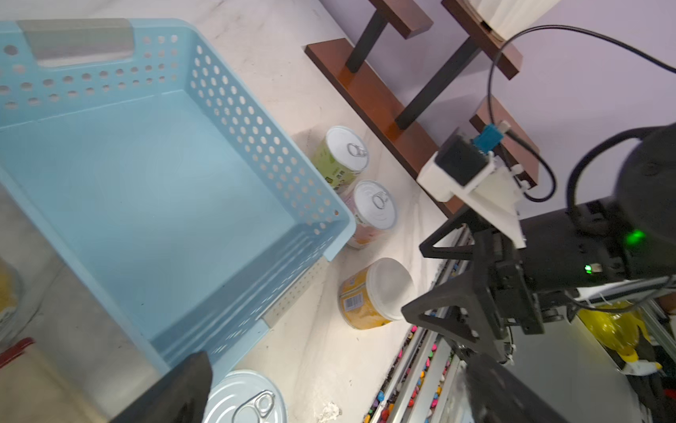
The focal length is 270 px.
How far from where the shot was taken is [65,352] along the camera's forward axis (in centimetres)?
20.4

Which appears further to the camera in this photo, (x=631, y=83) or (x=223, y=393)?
(x=631, y=83)

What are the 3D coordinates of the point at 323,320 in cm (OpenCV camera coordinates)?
(-1.7, 12.4, 32.1)

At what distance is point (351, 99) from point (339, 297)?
37.9 centimetres

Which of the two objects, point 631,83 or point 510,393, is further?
point 631,83

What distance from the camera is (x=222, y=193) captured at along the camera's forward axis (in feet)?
1.068

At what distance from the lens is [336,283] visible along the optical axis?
1.160 ft

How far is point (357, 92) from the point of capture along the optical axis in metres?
0.568

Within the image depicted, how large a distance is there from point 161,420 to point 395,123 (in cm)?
59.5

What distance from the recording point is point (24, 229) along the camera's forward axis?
0.224 m

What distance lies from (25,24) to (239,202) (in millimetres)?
213

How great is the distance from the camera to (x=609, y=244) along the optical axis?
17.7 centimetres

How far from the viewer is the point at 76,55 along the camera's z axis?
251 millimetres

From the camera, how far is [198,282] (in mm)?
270

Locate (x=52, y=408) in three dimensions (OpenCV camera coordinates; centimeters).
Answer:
(-19.2, 12.4, 18.0)

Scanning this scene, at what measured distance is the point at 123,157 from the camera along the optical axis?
0.941ft

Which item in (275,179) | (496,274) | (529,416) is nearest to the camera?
(529,416)

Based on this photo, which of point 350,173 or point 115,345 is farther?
point 350,173

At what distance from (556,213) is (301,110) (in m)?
0.393

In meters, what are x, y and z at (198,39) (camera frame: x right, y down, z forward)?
(-0.157, -0.180, 0.307)

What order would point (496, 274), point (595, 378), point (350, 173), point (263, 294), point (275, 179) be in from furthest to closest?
point (595, 378), point (350, 173), point (275, 179), point (263, 294), point (496, 274)

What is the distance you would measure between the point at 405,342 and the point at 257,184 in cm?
28.7

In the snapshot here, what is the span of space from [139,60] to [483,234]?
0.386 meters
